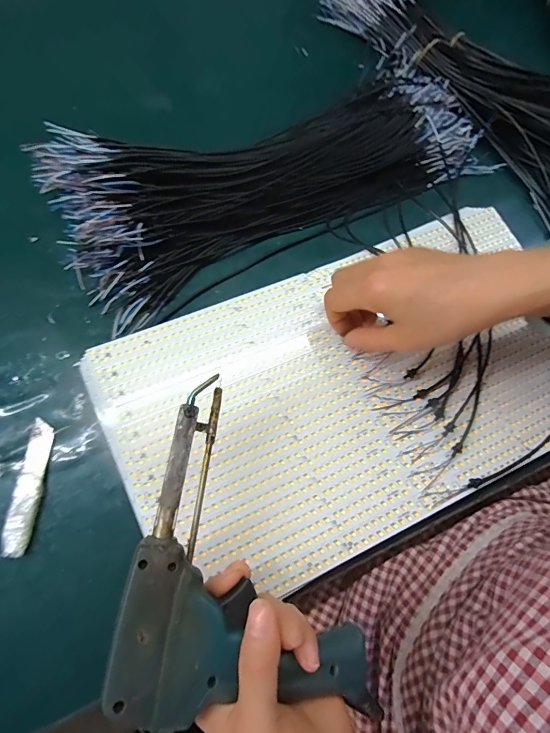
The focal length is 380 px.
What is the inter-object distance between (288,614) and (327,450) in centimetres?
12.3

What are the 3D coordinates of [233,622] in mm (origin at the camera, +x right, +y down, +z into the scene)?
(-24, 149, 222)

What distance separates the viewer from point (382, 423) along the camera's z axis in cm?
32.7

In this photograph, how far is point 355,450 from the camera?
0.318 meters

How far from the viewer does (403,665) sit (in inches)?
13.77

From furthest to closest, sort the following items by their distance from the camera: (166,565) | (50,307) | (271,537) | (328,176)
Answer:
(328,176)
(50,307)
(271,537)
(166,565)

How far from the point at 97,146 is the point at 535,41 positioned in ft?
2.151

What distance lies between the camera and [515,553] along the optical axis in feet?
1.117

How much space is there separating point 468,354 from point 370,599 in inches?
10.08

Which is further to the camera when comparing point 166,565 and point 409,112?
point 409,112

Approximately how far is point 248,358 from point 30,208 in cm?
28.1

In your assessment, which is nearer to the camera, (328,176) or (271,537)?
(271,537)

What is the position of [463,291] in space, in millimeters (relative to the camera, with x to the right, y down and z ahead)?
(123, -49, 249)

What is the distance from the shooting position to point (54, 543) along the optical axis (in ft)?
1.014

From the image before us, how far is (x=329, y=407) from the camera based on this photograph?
1.074 ft

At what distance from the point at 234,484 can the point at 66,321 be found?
221 millimetres

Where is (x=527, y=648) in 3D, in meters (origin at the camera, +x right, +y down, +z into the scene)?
(0.133, 0.148, 0.201)

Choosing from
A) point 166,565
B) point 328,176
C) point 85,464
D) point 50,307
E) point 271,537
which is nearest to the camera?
point 166,565

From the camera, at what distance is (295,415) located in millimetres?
323

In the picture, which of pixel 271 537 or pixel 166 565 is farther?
pixel 271 537

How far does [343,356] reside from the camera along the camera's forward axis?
0.341 metres

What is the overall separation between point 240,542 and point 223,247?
0.274 meters

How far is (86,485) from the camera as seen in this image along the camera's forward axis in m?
0.322
